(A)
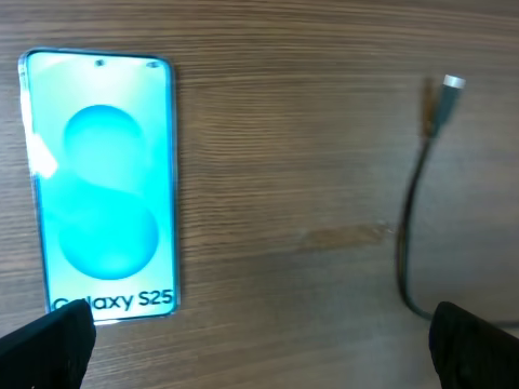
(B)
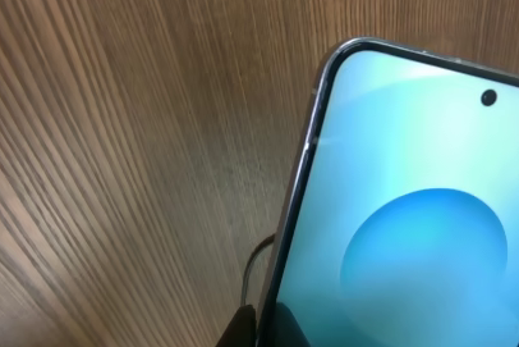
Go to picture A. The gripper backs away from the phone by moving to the right.
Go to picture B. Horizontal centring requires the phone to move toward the left.
